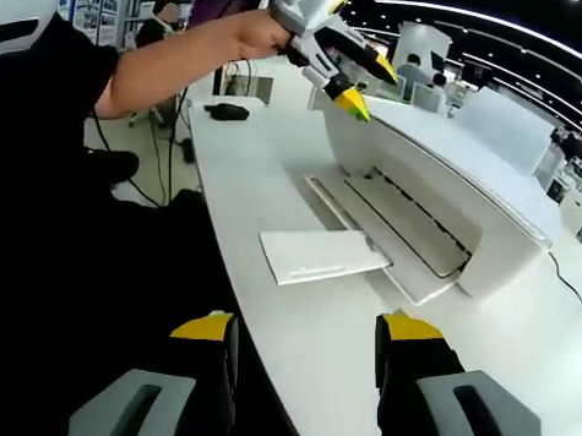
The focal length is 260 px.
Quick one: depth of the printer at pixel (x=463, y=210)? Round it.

23 cm

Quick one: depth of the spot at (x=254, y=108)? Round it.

71 cm

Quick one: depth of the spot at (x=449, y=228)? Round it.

33 cm

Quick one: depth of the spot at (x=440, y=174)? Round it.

25 cm

